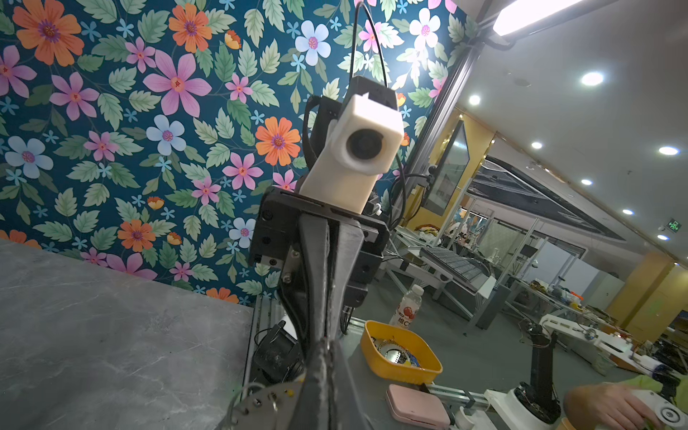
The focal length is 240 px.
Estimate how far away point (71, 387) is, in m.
0.36
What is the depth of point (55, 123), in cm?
55.0
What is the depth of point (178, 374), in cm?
44.8
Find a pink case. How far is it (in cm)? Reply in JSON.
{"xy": [416, 408], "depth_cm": 58.7}
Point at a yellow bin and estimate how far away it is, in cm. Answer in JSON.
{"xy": [390, 371], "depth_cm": 64.9}
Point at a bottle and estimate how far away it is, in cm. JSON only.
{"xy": [409, 305], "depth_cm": 87.3}
